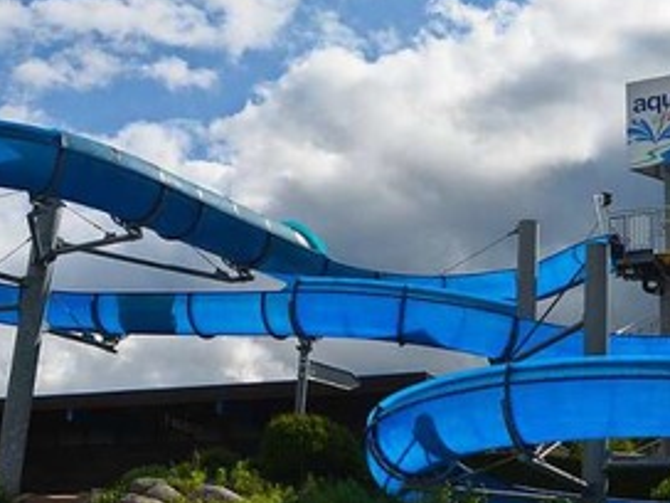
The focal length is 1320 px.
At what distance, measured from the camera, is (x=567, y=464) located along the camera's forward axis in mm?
36683

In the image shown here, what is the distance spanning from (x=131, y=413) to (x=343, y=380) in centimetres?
899

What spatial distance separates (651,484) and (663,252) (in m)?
5.40

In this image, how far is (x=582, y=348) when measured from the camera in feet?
80.1

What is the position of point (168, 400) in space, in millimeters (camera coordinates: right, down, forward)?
(-4459, 4047, 36552)

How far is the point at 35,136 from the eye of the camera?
82.3 ft

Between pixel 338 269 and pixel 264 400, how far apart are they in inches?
229

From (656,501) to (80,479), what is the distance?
62.8 ft

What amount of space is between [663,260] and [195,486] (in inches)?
525

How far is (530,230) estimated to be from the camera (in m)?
25.5

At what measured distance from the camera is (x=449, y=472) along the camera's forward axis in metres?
20.6

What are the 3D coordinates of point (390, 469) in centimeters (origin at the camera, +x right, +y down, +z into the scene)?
(86, 339, 2057)

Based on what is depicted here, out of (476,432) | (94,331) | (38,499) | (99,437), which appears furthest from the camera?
(99,437)

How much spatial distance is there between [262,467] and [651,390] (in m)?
10.9

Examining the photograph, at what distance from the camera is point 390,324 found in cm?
2756

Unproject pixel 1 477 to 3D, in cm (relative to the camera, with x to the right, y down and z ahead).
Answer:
(-641, 438, 2648)

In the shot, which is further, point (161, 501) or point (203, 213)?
point (203, 213)

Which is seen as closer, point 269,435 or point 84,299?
point 269,435

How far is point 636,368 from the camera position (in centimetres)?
1686

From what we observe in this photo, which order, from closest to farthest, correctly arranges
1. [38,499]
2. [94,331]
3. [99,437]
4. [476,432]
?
[476,432]
[38,499]
[94,331]
[99,437]

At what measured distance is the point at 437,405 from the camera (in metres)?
18.6

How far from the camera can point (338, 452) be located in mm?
25986

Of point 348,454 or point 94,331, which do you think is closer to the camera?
point 348,454
